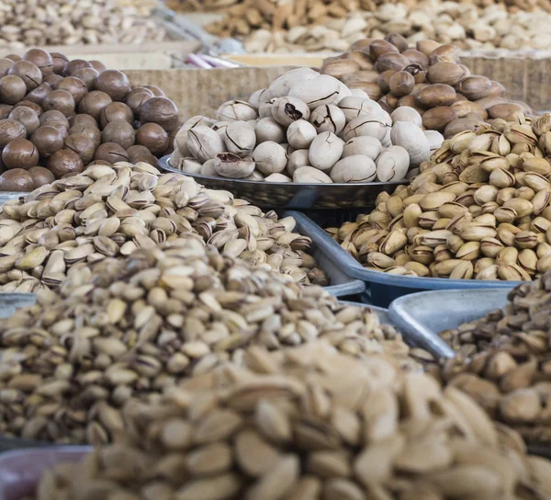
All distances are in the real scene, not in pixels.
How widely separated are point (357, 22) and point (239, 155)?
10.4ft

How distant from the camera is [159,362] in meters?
0.85

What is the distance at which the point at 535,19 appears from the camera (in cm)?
485

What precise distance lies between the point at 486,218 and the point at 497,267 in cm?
13

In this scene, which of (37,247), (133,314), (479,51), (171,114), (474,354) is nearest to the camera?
(133,314)

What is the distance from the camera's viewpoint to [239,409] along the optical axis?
2.12 feet

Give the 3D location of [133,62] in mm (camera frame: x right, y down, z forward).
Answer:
(-837, -1108, 4156)

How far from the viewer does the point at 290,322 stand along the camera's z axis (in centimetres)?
94

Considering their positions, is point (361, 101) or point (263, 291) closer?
point (263, 291)

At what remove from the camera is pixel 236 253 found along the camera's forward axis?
144 centimetres

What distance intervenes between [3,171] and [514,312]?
1622mm

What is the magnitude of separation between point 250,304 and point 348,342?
140 millimetres

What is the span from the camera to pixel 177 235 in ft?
4.66

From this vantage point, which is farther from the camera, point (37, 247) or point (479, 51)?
point (479, 51)

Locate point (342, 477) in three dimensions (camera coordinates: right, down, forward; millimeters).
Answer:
(57, 195, 603)

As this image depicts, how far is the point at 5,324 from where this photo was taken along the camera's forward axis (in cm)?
102

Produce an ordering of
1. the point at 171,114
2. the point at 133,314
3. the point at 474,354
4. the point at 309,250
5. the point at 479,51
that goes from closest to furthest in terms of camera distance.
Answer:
the point at 133,314
the point at 474,354
the point at 309,250
the point at 171,114
the point at 479,51

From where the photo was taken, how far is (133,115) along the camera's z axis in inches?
96.0

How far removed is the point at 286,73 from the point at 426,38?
8.14ft

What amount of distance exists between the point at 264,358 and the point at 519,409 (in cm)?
30

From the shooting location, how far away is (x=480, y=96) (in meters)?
2.35

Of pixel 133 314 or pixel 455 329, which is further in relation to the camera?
pixel 455 329

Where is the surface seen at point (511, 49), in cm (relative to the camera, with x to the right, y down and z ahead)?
(151, -129, 452)
